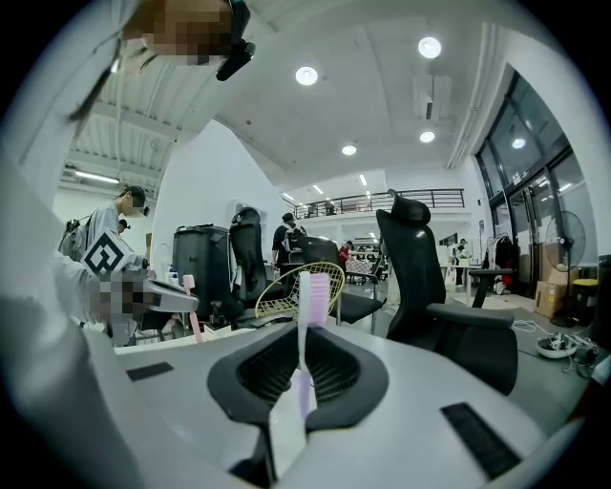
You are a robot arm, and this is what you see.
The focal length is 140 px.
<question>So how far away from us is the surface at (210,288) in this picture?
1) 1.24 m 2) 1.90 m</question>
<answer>1</answer>
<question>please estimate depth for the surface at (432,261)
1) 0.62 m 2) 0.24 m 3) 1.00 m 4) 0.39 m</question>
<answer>1</answer>
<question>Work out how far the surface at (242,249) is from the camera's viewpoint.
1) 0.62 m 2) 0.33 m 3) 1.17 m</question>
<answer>3</answer>
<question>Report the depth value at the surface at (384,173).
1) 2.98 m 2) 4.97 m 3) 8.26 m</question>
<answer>2</answer>
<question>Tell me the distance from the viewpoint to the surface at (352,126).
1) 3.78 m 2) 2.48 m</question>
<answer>1</answer>
